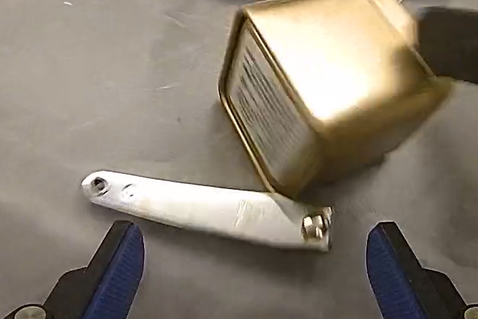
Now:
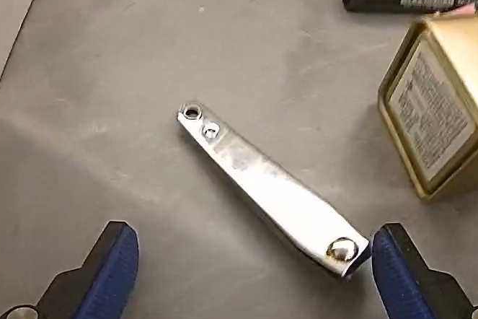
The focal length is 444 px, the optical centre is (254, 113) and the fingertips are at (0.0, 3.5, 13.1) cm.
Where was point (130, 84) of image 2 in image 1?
[1, 87]
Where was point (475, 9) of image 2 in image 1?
out of view
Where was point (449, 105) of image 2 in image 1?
[280, 102]
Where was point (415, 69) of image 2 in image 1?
[245, 63]
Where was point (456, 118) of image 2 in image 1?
[287, 116]
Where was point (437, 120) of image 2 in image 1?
[272, 117]
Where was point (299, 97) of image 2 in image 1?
[160, 88]
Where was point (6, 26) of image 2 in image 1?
out of view
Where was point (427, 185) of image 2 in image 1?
[275, 184]
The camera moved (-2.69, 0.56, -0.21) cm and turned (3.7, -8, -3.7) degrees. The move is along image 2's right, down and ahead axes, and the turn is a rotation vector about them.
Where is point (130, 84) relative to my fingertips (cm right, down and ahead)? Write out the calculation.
Same point in image 1: (1, 87)
Lens distortion: too large to triangulate
Depth by eye ≈ 15.7 cm
Right of the camera = (x - centre x) * depth / focal length = (130 - 254) * 15.7 / 444 = -4.4 cm
Down from the camera = (y - centre y) * depth / focal length = (84 - 113) * 15.7 / 444 = -1.0 cm
Offset = (right, down, depth) - fingertips = (-4.4, -1.0, 15.7) - (0.0, 3.5, 13.1) = (-4.4, -4.5, 2.6) cm
Between the fingers? no
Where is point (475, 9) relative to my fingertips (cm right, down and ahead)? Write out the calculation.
Same point in image 1: out of view, so can't triangulate
Depth by eye ≈ 19.1 cm
Right of the camera ≈ 10.7 cm
Down from the camera ≈ -5.0 cm
Offset = (right, down, depth) - fingertips = (10.7, -5.0, 19.1) - (0.0, 3.5, 13.1) = (10.7, -8.5, 6.0) cm
Between the fingers? no
